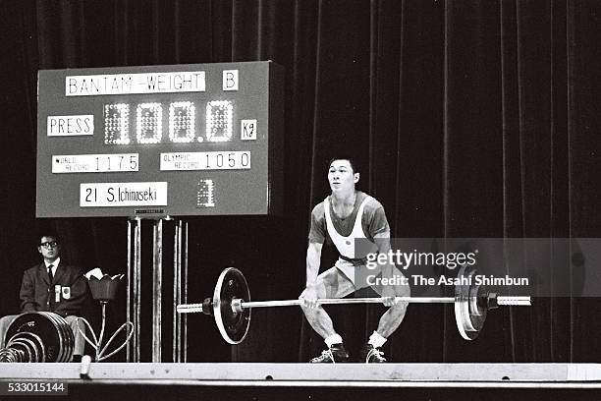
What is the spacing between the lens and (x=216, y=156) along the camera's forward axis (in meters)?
11.5

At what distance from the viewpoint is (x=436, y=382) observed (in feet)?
29.4

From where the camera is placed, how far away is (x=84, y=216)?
11819 millimetres

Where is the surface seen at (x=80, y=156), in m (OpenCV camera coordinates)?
(-1.19, -0.24, 11.85)

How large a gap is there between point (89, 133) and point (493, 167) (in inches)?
89.2

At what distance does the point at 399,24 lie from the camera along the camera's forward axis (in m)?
12.8

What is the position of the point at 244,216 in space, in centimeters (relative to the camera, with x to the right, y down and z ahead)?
(-32, 9, 1240)

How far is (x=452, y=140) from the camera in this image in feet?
40.4

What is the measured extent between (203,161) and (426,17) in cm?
182

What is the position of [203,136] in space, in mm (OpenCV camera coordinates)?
(-513, -341, 11600)

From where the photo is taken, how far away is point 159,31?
44.3ft

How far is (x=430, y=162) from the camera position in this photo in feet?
41.2

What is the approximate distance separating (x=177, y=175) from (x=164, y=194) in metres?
0.12

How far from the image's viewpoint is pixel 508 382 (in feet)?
28.9

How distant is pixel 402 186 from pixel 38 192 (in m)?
2.11

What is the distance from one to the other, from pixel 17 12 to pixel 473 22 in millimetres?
3125

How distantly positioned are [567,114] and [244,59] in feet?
6.99

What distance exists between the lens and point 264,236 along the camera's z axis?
13.2m

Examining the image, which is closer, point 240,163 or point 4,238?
point 240,163
